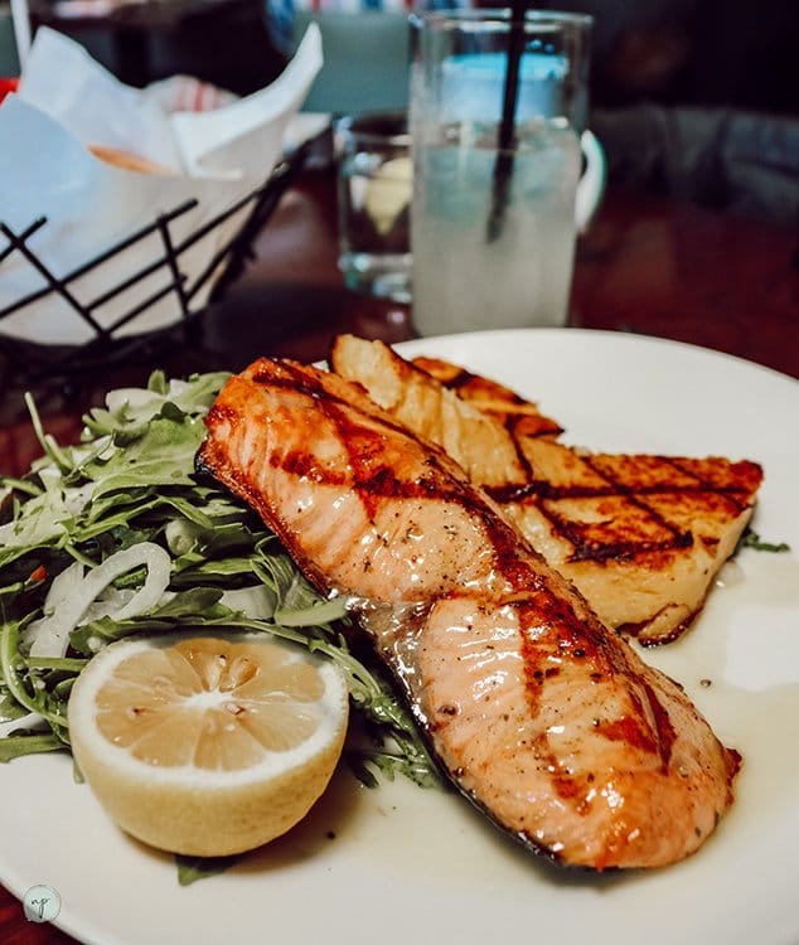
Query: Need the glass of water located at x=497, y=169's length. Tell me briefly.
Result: About 4.9 inches, I think.
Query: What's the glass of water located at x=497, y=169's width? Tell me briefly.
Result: Close to 2.9 inches.
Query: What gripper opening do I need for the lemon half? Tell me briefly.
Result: About 2.3 inches, judging by the image.
